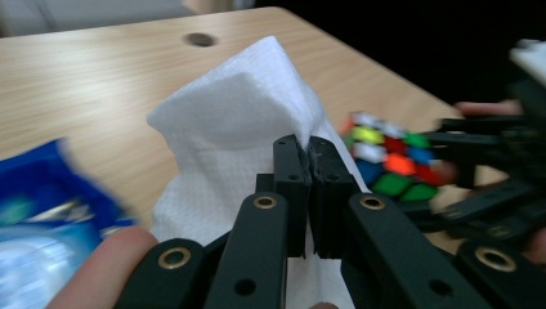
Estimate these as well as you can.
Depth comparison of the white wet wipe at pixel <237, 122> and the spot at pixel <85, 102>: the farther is the spot at pixel <85, 102>.
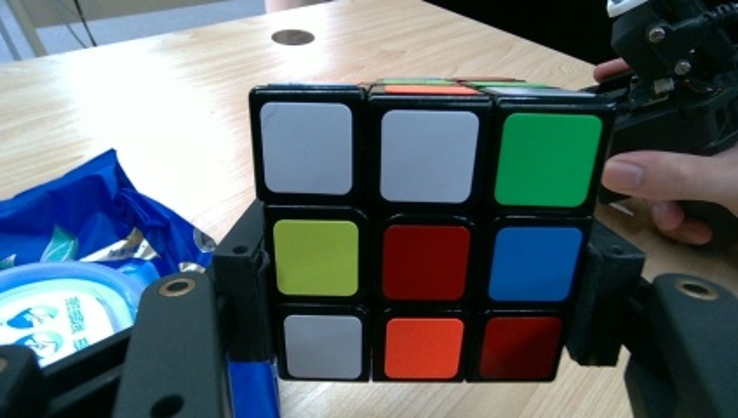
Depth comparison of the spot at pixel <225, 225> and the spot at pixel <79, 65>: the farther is the spot at pixel <79, 65>.
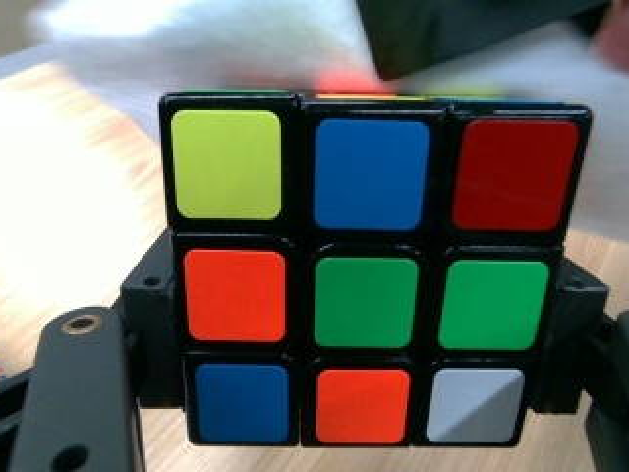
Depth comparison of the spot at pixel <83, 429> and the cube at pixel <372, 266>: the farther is the cube at pixel <372, 266>.
